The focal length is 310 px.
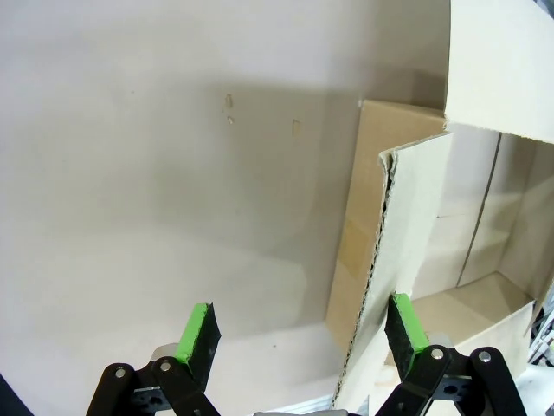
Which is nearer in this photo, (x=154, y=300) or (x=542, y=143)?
(x=154, y=300)

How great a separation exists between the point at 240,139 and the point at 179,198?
0.067 metres

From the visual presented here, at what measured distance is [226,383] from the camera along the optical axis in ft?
1.159

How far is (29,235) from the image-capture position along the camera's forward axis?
210mm

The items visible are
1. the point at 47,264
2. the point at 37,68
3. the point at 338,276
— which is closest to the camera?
the point at 37,68

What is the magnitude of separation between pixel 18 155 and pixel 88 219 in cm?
8.1

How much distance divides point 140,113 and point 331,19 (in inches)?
6.50

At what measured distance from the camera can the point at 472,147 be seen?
0.316m

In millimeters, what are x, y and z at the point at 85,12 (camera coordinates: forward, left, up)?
(161, 136, 142)

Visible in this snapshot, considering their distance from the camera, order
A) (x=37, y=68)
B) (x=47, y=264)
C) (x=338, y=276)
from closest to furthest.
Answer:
(x=37, y=68) → (x=47, y=264) → (x=338, y=276)

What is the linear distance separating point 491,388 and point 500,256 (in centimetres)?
48.6

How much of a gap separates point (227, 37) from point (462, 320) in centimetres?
41.6

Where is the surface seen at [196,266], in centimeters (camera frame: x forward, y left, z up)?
(27.1, 7.1, -4.8)

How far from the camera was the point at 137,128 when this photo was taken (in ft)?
0.688

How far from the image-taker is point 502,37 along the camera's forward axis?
0.527 feet

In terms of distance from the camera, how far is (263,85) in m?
0.225

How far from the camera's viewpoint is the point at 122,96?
0.196 m

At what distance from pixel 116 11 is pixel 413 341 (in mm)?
258

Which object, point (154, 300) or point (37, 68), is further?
point (154, 300)

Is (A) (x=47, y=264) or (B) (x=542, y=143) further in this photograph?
(B) (x=542, y=143)

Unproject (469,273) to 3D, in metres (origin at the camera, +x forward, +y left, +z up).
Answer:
(0.414, -0.295, -0.093)

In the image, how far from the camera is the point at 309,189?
0.274 metres

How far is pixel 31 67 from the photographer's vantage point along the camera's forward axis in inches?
6.36
